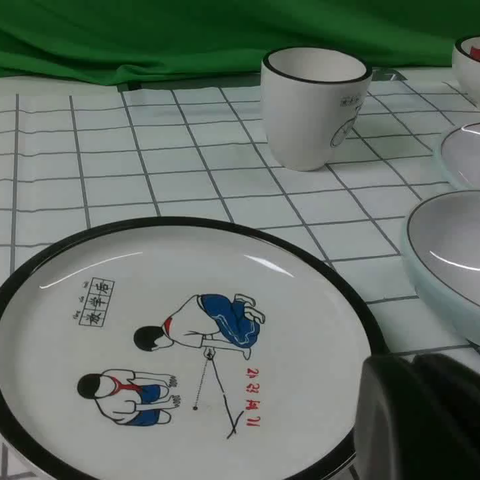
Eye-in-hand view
Operator: Is the cup less than 120 millimeters in width?
Robot: Yes
Operator: The cup won't move. To reach it, does the plate located at (179, 339) go up or down in the image?
Robot: Up
Operator: I need the plate located at (179, 339) at the cup. Do I move it left or right in the picture?
Robot: Right
